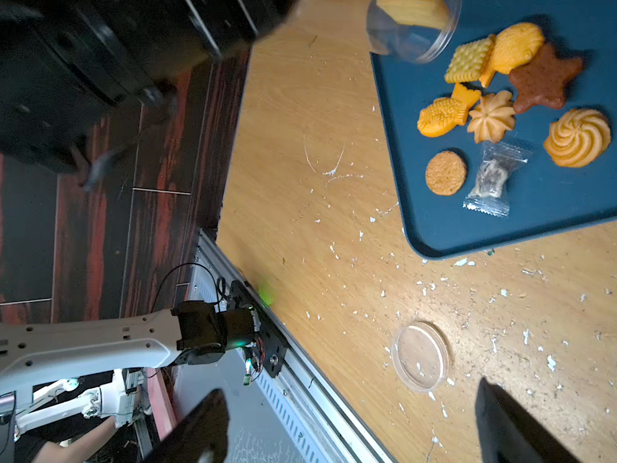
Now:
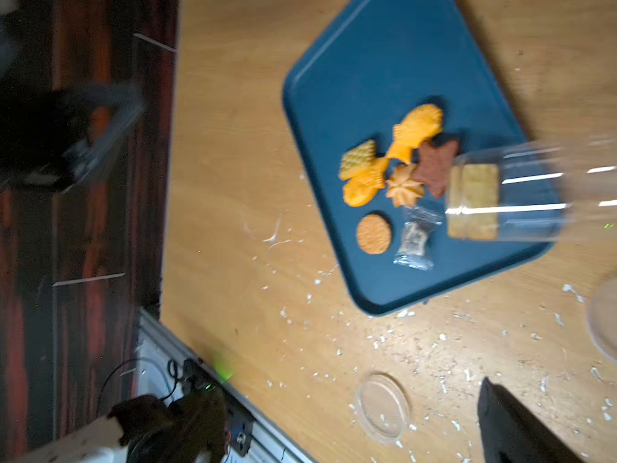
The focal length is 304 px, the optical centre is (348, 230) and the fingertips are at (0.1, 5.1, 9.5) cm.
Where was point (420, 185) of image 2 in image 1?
[510, 115]
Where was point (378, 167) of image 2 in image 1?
[463, 97]
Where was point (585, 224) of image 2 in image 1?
out of view
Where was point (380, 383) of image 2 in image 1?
[422, 331]
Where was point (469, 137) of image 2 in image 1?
[595, 59]
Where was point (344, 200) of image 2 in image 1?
[418, 127]
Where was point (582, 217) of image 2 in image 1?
out of view
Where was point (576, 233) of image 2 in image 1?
out of view
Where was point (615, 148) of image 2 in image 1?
out of view
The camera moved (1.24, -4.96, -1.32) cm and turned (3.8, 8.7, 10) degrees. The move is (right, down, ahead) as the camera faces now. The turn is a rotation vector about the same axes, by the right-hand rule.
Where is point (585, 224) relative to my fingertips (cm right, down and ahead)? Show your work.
Match in image 1: out of view, so can't triangulate
Estimated depth ≈ 23.4 cm
Right of the camera = (x - centre x) · depth / focal length = (585 - 348) · 23.4 / 304 = 18.2 cm
Down from the camera = (y - centre y) · depth / focal length = (224 - 230) · 23.4 / 304 = -0.5 cm
From the fingertips = (right, down, depth) - fingertips = (18.2, -0.5, 23.4) - (0.1, 5.1, 9.5) = (18.1, -5.6, 13.9) cm
Is that point where the fingertips would close? no
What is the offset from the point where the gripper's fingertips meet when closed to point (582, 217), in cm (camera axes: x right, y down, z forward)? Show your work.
Match in image 1: out of view, so can't triangulate
Estimated depth ≈ 23.5 cm
Right of the camera = (x - centre x) · depth / focal length = (582 - 348) · 23.5 / 304 = 18.1 cm
Down from the camera = (y - centre y) · depth / focal length = (217 - 230) · 23.5 / 304 = -1.0 cm
From the fingertips = (right, down, depth) - fingertips = (18.1, -1.0, 23.5) - (0.1, 5.1, 9.5) = (18.0, -6.1, 14.0) cm
Is that point where the fingertips would close? no
